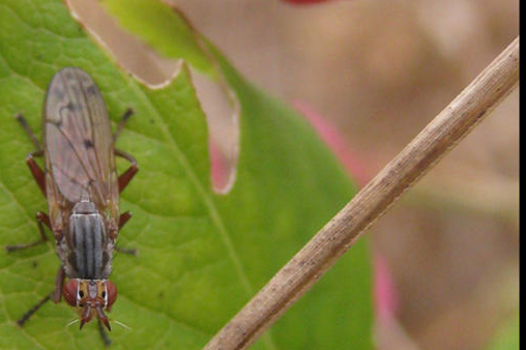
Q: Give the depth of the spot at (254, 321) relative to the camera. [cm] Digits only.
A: 5.5
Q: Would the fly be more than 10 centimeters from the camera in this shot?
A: no
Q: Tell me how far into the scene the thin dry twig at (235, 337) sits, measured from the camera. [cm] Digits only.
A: 5.5
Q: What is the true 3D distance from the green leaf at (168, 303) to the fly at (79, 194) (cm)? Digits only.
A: 0.6
